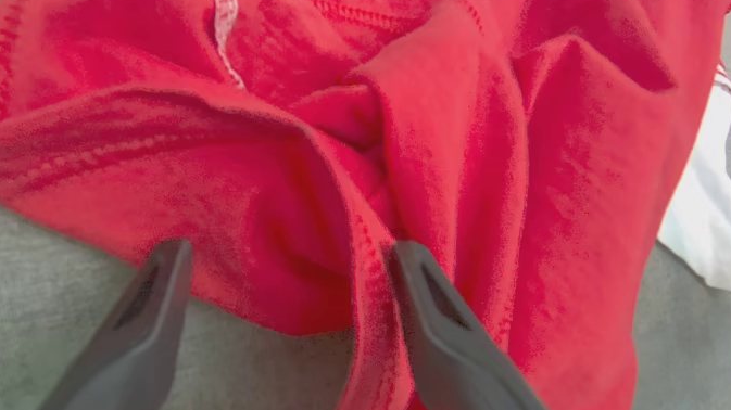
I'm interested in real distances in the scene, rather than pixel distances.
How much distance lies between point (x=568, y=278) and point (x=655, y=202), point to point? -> 3.7 cm
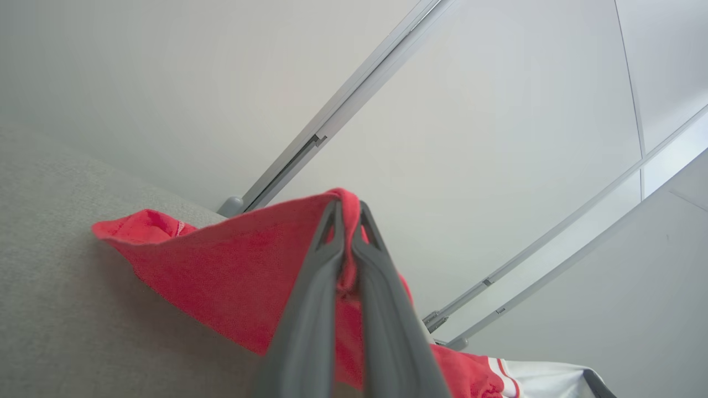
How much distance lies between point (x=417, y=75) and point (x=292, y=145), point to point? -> 33.4 cm
